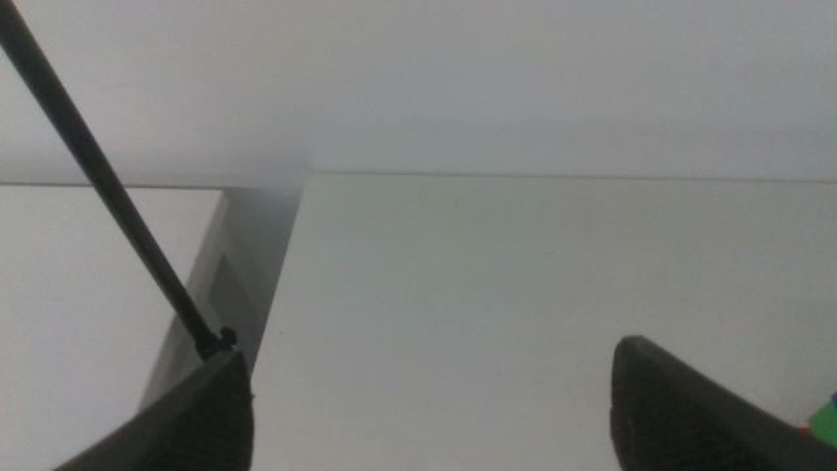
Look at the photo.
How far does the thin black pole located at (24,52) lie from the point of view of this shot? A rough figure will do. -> Roughly 32 cm.
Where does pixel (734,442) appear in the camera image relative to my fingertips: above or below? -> In the camera image, pixel (734,442) is below the fingertips.
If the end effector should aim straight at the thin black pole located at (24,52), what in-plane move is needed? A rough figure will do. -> Go 22 cm left and 5 cm up.
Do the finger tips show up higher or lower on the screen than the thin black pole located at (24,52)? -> In the picture, the finger tips appear lower than the thin black pole located at (24,52).
